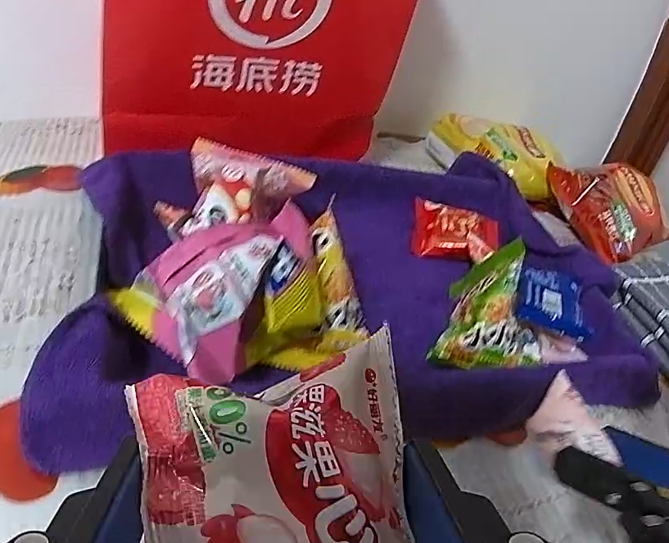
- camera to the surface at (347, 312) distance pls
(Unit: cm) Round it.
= 26
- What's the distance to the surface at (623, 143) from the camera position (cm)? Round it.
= 66
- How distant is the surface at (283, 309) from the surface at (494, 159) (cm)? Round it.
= 33
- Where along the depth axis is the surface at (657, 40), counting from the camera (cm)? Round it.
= 57
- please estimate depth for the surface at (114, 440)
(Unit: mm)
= 182
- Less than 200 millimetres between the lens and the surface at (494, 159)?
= nope
